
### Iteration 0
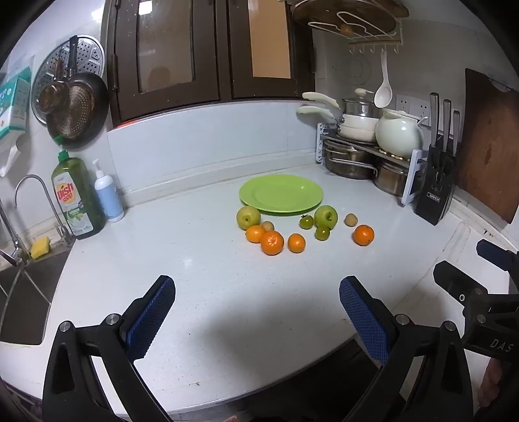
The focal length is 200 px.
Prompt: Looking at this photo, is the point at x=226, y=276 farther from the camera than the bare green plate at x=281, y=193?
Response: No.

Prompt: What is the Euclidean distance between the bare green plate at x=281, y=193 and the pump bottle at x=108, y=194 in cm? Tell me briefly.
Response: Estimated: 47.6 cm.


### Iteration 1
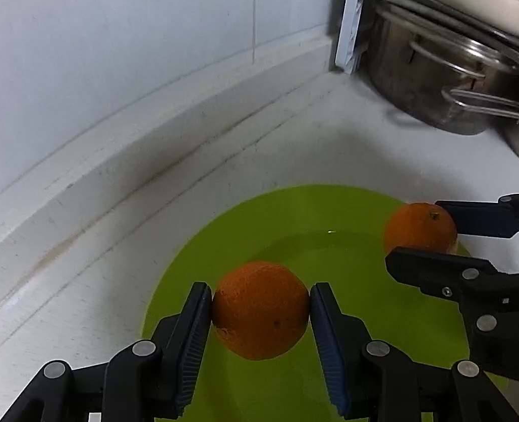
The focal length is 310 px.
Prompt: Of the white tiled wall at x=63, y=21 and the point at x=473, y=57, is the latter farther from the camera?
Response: Yes.

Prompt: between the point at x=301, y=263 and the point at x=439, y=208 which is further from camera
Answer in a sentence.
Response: I think the point at x=301, y=263.

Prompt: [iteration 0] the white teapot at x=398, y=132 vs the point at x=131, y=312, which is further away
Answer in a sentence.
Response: The farther one is the white teapot at x=398, y=132.

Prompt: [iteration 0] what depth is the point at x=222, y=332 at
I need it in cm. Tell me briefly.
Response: Close to 22.9 cm.

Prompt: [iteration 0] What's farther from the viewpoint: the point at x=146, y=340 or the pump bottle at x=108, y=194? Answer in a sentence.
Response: The pump bottle at x=108, y=194 is the farther one.

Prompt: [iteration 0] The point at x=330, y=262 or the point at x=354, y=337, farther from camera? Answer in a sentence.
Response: The point at x=330, y=262 is more distant.

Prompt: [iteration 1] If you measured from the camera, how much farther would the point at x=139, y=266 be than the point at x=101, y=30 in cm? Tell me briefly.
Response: About 4.5 cm.

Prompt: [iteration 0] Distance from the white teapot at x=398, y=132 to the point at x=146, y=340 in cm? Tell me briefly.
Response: Close to 61.0 cm.

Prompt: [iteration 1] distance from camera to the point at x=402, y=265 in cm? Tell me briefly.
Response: About 12.9 cm.

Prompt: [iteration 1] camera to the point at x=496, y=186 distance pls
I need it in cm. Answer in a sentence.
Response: The depth is 25.1 cm.

